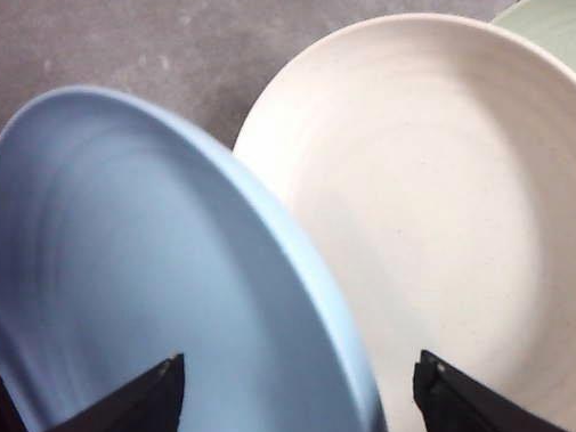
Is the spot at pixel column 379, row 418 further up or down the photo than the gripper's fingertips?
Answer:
down
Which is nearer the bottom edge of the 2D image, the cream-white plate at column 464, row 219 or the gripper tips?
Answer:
the gripper tips
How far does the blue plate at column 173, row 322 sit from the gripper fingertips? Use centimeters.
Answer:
7.1 centimeters
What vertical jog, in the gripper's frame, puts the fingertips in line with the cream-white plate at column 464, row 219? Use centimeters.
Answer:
1.1 centimeters up
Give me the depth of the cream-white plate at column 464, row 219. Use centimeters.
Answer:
22.7 centimeters
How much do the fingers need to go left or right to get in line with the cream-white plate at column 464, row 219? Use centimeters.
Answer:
7.1 centimeters right
